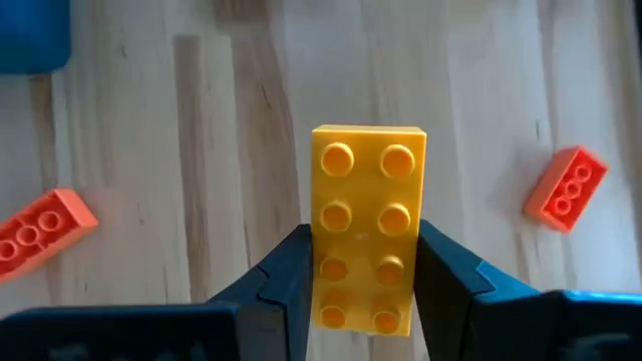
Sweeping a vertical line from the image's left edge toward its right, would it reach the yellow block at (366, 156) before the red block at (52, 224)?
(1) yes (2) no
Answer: 2
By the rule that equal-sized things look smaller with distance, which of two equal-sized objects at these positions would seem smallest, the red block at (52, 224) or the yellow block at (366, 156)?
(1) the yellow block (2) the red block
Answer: 2
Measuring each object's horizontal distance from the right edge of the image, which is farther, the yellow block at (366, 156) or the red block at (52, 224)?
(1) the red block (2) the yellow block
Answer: 1
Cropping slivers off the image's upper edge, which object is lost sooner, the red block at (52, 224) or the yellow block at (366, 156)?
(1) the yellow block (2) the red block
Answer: 1
